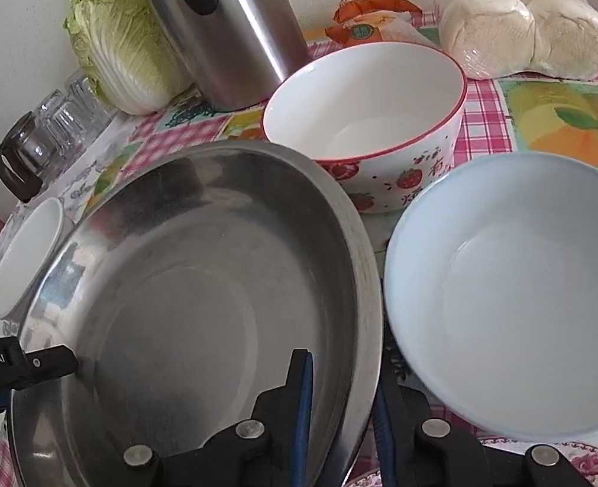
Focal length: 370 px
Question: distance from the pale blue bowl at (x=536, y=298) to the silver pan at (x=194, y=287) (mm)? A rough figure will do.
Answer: 165 millimetres

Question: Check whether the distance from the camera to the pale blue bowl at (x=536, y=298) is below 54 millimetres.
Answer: no

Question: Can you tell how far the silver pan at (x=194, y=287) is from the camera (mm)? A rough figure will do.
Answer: 187 millimetres

